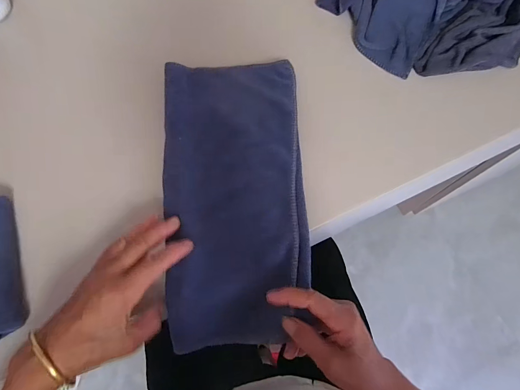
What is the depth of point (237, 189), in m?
0.35
